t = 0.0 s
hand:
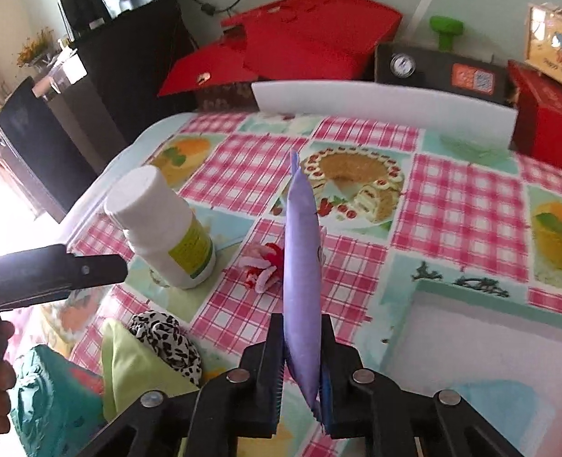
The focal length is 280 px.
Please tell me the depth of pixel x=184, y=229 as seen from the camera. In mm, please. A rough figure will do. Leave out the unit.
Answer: 203
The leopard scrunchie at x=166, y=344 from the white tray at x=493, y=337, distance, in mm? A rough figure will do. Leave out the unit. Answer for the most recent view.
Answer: 231
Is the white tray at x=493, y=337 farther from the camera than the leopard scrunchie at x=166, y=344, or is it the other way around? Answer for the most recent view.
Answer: leopard scrunchie
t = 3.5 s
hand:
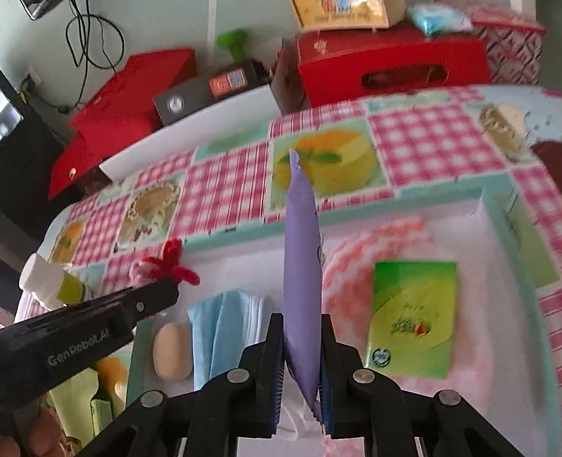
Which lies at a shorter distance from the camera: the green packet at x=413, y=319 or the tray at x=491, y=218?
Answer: green packet
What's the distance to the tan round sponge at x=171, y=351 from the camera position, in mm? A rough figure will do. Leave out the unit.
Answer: 196
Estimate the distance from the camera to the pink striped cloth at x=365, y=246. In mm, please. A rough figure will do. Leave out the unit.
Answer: 170
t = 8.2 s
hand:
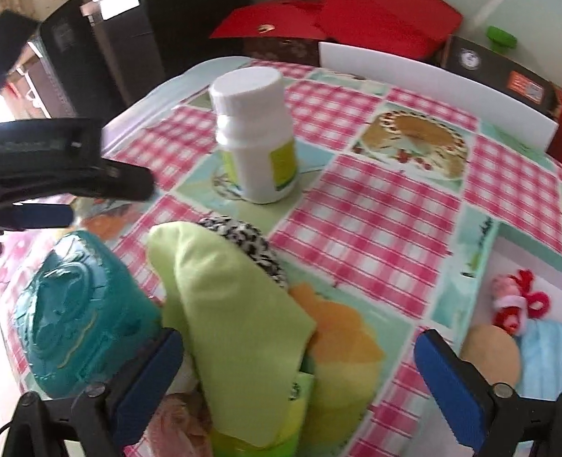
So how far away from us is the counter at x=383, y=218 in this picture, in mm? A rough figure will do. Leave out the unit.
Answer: 213
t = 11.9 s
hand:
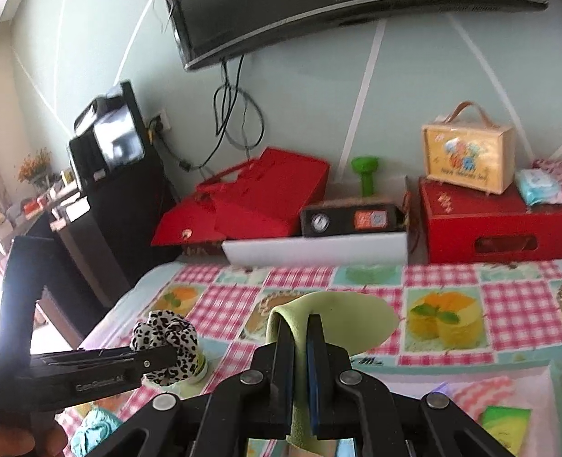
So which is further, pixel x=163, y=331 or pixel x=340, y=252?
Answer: pixel x=340, y=252
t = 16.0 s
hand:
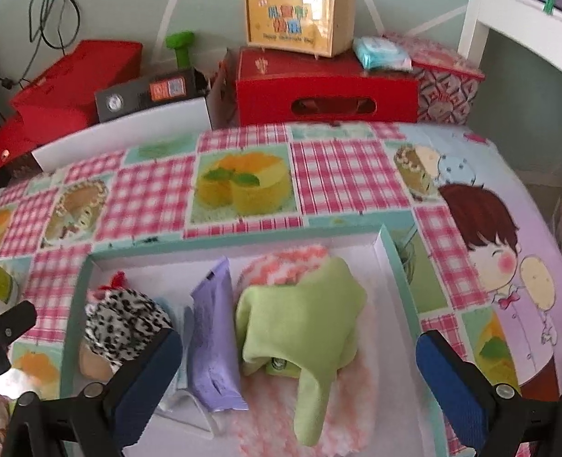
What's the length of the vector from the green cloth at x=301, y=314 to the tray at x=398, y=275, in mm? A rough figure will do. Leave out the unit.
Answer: 116
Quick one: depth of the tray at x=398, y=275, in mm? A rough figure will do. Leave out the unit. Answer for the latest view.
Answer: 214
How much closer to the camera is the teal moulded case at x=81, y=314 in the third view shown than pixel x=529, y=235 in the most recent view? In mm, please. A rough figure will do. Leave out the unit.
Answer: 146
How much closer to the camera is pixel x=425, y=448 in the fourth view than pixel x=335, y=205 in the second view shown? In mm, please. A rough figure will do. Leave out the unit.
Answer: 204
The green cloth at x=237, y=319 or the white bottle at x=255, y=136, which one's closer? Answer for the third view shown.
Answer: green cloth
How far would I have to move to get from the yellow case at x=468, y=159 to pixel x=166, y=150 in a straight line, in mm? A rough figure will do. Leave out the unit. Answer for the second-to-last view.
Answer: 992
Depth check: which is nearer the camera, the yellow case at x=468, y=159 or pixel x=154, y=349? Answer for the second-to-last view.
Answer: pixel x=154, y=349
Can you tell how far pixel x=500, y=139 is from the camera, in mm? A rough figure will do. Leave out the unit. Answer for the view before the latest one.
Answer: 404
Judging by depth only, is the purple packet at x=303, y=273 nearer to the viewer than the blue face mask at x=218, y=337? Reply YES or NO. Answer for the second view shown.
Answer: YES.
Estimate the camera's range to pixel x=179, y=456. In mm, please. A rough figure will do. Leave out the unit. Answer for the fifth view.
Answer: 150
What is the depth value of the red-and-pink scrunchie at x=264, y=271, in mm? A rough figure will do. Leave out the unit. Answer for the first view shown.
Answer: 210
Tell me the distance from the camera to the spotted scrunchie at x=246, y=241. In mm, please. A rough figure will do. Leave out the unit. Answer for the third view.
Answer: 178
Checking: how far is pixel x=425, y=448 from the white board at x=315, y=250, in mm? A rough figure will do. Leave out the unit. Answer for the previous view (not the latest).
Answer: 507
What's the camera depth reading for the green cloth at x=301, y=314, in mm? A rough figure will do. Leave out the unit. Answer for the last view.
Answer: 136
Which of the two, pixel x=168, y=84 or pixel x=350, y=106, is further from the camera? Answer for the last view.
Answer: pixel x=350, y=106
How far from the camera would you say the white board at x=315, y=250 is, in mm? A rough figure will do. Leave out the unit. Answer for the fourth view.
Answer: 552
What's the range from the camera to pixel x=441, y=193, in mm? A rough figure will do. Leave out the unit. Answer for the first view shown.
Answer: 232
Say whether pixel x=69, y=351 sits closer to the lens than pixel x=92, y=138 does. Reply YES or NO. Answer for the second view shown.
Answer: YES.
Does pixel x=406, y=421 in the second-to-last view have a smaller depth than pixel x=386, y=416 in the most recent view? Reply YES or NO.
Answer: YES.
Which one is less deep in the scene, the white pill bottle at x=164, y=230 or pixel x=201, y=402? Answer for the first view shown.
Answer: pixel x=201, y=402
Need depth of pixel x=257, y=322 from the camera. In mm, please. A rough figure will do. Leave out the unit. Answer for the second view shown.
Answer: 181
